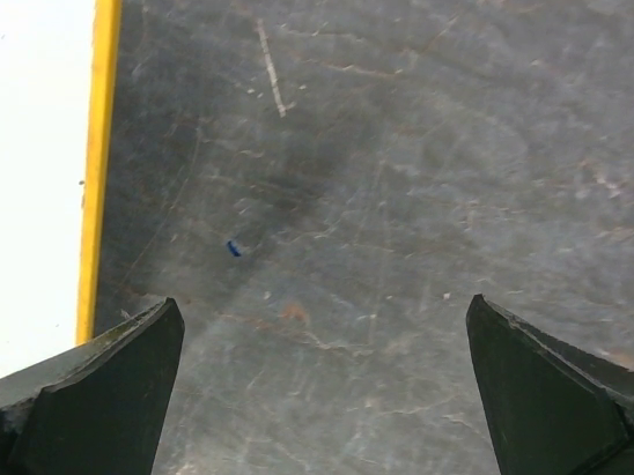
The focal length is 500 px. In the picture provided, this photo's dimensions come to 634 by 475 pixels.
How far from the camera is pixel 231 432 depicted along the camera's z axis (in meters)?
0.328

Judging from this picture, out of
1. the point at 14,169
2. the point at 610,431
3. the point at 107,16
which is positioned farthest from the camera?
the point at 14,169

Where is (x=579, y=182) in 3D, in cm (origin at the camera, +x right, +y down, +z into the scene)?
(18.9, -4.0, 35.5)

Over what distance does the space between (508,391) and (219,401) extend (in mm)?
252

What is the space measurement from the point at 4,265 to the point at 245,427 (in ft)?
0.586

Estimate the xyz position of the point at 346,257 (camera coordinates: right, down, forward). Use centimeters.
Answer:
(2.0, 1.4, 34.0)

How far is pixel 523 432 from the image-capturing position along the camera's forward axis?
10.4cm

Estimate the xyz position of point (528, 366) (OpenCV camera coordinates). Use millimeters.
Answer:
(44, 27, 102)

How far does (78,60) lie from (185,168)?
17.3cm

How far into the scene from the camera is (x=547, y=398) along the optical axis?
92 millimetres

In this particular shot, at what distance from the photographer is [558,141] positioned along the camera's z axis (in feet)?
1.167

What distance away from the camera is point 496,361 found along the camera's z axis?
122 millimetres

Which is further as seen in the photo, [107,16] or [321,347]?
[321,347]

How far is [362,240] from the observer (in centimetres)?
34.2

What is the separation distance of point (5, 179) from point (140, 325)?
0.125 m

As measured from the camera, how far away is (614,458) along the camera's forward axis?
70 mm

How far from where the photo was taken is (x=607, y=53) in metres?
0.363

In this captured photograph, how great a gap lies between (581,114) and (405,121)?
130mm

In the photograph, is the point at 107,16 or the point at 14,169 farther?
the point at 14,169

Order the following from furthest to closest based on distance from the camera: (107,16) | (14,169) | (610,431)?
(14,169) > (107,16) > (610,431)

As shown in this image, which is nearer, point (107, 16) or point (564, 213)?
point (107, 16)

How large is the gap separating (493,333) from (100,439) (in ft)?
0.303

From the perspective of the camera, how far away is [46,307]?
23.8 cm
